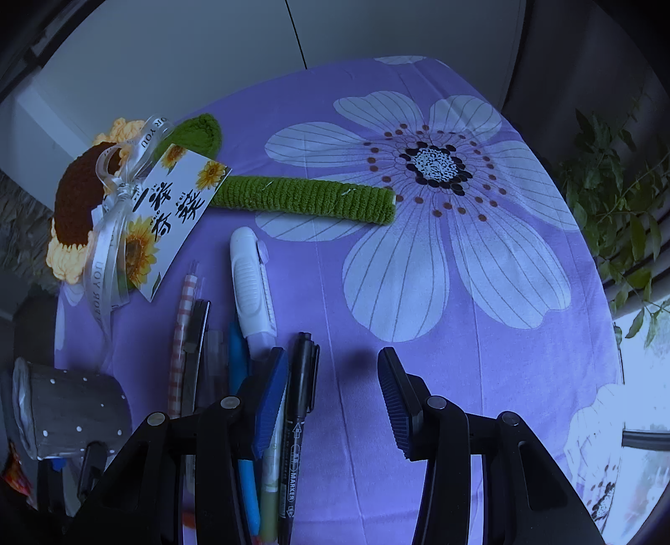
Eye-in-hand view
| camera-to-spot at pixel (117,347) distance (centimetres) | 16.0 |
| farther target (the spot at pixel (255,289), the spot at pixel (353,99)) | spot at pixel (353,99) |
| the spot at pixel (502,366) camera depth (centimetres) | 11.7 |
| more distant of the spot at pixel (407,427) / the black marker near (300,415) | black marker near (300,415) |
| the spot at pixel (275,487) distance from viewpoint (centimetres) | 10.7 |
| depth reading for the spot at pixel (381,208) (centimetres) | 13.9 |
